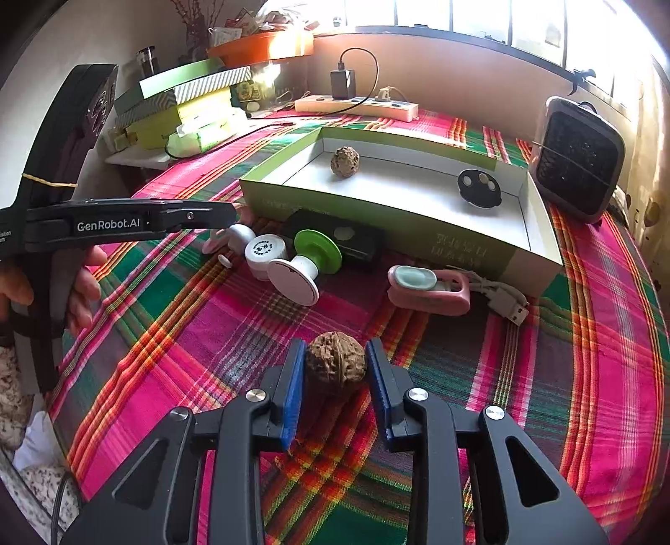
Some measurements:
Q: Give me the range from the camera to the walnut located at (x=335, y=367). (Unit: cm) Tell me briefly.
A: Close to 10.4 centimetres.
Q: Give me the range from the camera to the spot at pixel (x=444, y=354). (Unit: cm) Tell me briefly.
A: Close to 12.6 centimetres.
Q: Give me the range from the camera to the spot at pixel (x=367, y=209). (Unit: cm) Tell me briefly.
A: Close to 15.5 centimetres.
